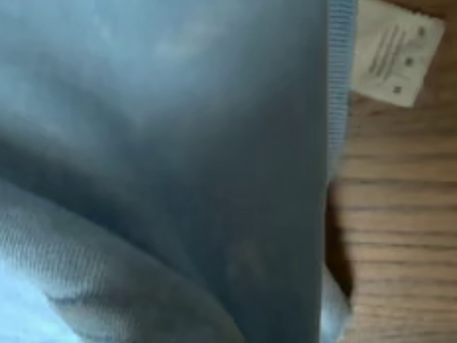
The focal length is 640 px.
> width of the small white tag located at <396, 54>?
2 centimeters
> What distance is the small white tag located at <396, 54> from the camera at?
18 centimeters
